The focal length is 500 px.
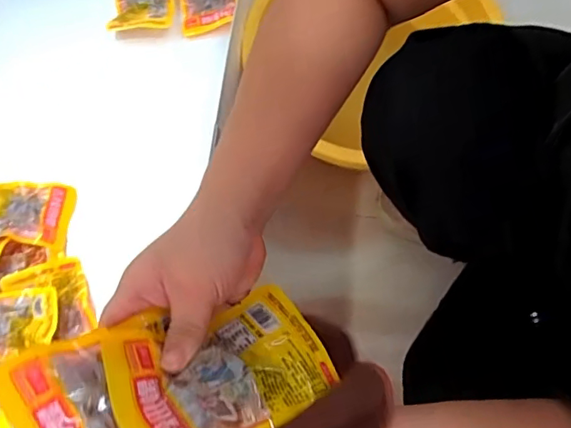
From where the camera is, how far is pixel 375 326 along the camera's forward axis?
627 millimetres

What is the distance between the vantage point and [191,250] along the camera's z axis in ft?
0.884

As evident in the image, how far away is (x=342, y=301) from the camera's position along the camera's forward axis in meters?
0.639

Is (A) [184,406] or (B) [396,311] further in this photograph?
(B) [396,311]

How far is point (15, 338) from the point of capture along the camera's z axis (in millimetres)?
502

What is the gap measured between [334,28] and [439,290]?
43.6 centimetres

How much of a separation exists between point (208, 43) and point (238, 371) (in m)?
0.516

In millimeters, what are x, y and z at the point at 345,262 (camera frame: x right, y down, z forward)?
(80, 66, 666)

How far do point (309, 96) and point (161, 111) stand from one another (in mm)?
451

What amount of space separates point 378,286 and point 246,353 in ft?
1.335

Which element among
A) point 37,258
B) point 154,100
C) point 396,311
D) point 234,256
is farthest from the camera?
point 154,100

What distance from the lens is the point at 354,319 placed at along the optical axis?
62.8cm

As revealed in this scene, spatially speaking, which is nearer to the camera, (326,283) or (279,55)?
(279,55)

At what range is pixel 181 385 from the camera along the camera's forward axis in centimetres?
24.8

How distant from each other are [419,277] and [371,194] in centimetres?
13.0

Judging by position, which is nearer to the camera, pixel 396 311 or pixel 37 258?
pixel 37 258

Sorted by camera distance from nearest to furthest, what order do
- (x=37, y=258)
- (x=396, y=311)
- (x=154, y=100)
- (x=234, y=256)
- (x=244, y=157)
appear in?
(x=234, y=256), (x=244, y=157), (x=37, y=258), (x=396, y=311), (x=154, y=100)

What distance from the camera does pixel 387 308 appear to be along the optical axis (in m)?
0.643

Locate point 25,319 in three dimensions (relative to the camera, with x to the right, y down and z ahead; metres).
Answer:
(-0.273, 0.111, 0.510)

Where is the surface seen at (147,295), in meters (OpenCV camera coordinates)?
(-0.076, 0.045, 0.269)

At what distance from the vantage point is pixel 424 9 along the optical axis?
0.349 m

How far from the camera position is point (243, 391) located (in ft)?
0.823

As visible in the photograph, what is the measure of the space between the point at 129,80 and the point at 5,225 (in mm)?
257
